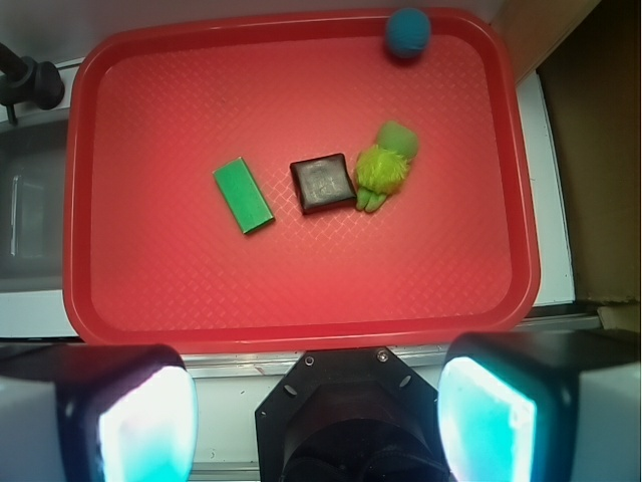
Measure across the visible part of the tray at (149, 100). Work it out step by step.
Actual size ≈ 41.0 cm
Edge pixels: (65, 191), (527, 173)
Apparent size = √((527 − 65)² + (191 − 173)²) = 462 px
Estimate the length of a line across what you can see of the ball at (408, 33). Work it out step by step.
Actual size ≈ 4.1 cm
Edge pixels: (385, 33), (430, 33)
Apparent size = 430 − 385 = 45 px
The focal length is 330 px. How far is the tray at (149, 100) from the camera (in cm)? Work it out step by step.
Distance from the camera = focal length × actual size ÷ apparent size = 330 × 41.0 ÷ 462 = 29.3 cm
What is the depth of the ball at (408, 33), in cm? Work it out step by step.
Distance from the camera = focal length × actual size ÷ apparent size = 330 × 4.1 ÷ 45 = 30.1 cm
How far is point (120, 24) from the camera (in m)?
0.294
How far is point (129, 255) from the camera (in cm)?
28.8
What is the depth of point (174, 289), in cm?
28.6
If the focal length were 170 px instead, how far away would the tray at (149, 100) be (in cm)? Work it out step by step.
Distance from the camera = focal length × actual size ÷ apparent size = 170 × 41.0 ÷ 462 = 15.1 cm
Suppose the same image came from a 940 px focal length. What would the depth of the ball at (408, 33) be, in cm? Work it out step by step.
Distance from the camera = focal length × actual size ÷ apparent size = 940 × 4.1 ÷ 45 = 85.6 cm
